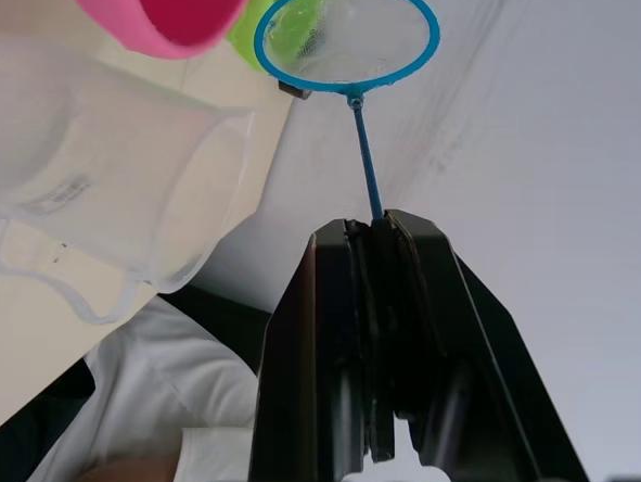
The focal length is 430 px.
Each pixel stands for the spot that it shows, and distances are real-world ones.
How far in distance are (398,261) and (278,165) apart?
2.557ft

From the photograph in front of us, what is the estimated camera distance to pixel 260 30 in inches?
7.63

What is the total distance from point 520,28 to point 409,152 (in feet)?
0.808

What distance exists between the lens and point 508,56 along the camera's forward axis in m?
0.639

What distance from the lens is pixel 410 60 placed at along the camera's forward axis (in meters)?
0.178

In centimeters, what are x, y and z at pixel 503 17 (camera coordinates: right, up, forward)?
(27.7, 33.6, 62.4)

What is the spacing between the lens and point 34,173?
190mm

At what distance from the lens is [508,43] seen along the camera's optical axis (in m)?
0.633

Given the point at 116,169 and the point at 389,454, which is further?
the point at 116,169

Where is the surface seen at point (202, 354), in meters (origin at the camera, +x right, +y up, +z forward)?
(-0.197, -0.188, 0.711)

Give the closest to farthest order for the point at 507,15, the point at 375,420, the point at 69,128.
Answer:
the point at 375,420 → the point at 69,128 → the point at 507,15

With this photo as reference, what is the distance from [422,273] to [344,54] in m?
0.146

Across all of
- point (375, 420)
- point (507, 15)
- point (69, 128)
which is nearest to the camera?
point (375, 420)

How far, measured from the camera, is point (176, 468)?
22.76 inches

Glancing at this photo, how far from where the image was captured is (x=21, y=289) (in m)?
0.285

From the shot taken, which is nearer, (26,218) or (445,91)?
(26,218)

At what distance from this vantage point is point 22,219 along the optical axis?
202 mm

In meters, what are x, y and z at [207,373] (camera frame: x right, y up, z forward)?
(-0.184, -0.217, 0.697)

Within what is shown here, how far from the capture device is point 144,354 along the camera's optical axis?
686 mm

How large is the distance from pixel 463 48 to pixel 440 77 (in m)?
0.054

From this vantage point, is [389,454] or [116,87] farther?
[116,87]

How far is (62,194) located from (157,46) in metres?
0.085

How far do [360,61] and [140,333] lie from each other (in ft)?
2.134
